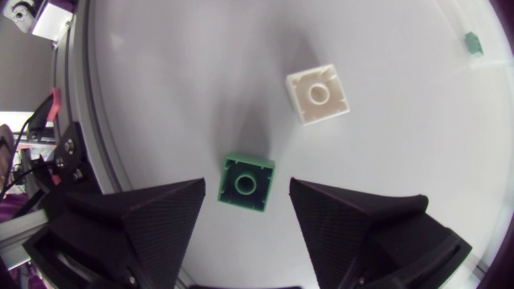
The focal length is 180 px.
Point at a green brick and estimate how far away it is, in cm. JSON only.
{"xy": [246, 175], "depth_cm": 11.1}
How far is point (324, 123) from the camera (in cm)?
12.4
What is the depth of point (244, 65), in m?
0.13
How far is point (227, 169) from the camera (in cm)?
11.5
